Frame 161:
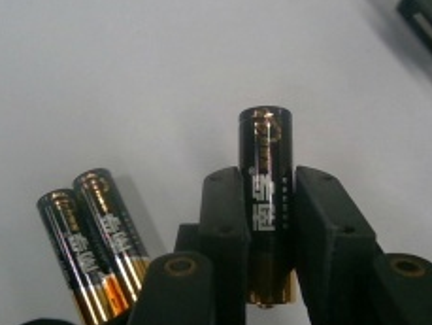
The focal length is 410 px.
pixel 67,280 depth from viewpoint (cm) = 13.3
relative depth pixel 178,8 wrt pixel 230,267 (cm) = 10.2
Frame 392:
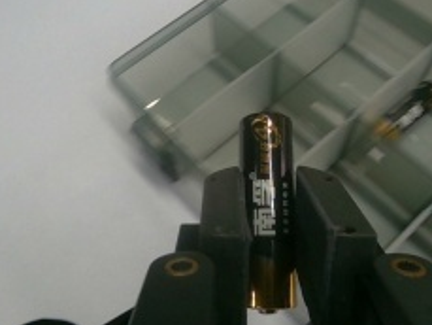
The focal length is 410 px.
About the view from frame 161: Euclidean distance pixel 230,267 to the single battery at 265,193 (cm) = 2.5
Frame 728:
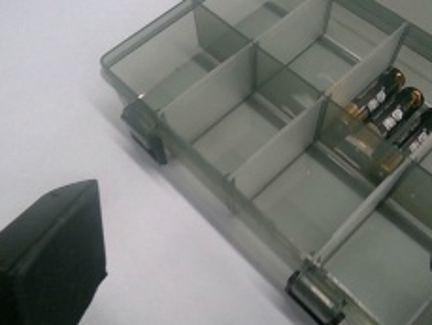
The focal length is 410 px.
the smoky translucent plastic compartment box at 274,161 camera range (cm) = 20.1
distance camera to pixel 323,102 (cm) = 19.5
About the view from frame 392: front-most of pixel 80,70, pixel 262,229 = pixel 262,229
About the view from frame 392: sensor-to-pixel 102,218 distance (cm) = 20.7
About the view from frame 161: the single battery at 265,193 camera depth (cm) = 9.5
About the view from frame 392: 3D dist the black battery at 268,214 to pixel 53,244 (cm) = 14.6
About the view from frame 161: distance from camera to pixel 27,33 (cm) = 18.1
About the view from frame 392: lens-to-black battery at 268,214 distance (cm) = 9.3
